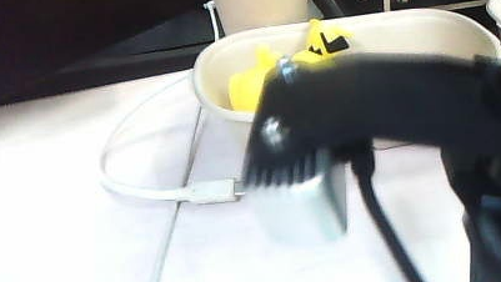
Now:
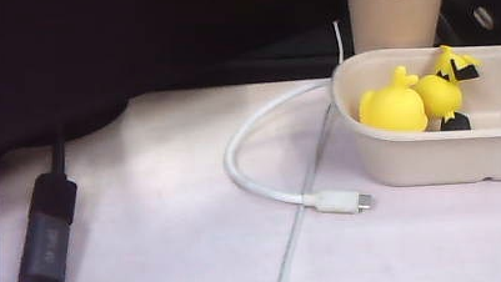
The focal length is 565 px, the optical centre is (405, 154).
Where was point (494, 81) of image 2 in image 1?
[370, 50]
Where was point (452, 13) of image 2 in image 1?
out of view
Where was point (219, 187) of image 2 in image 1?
[85, 194]
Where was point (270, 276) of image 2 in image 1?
[141, 278]
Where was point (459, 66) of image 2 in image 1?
[329, 39]
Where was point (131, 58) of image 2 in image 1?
out of view
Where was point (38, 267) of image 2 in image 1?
out of view
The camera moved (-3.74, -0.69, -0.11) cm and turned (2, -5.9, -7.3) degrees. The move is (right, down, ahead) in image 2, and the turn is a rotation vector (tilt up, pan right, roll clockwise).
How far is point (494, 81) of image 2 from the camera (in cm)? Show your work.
Match in image 1: (370, 50)
Lens distortion: small
Without the rotation = (370, 50) rotated by (-2, 5.9, 7.3) degrees = (440, 70)
Disparity in x = 440 - 494 = -54 px
Pixels from centre = 440 - 405 = 35 px
Depth = (focal length × move right - pixels from centre × move ahead) / disparity = (565 × (-3.74) - 35 × (-0.11)) / (-54) = (-2113.1 - (-3.85)) / (-54) = -2109.25 / (-54) = 39.1 cm
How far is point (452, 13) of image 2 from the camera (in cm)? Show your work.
Match in image 1: out of view, so can't triangulate
Depth by eye ≈ 51.5 cm
